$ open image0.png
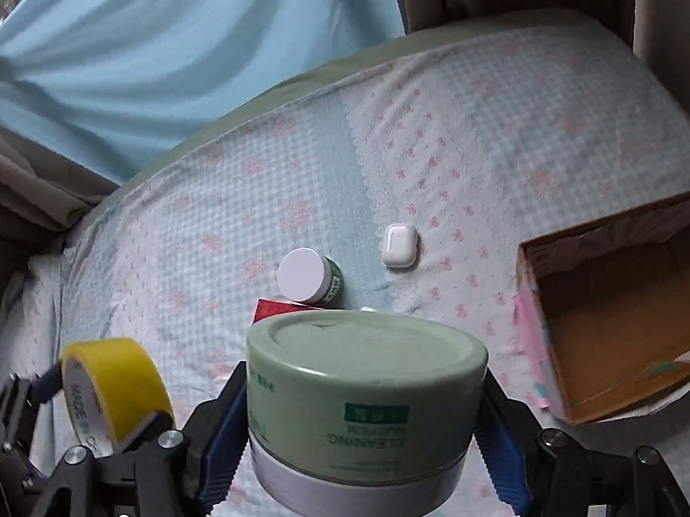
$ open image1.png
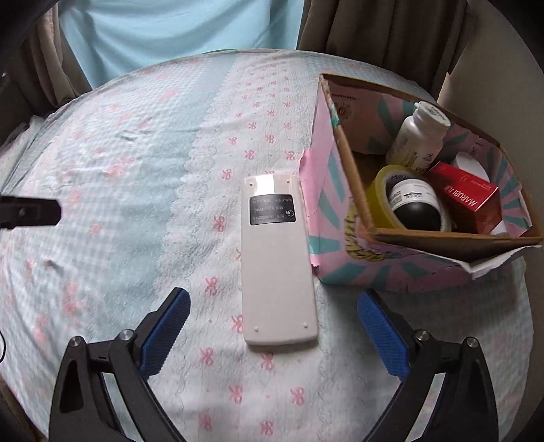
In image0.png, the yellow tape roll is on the left.
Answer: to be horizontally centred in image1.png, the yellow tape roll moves left.
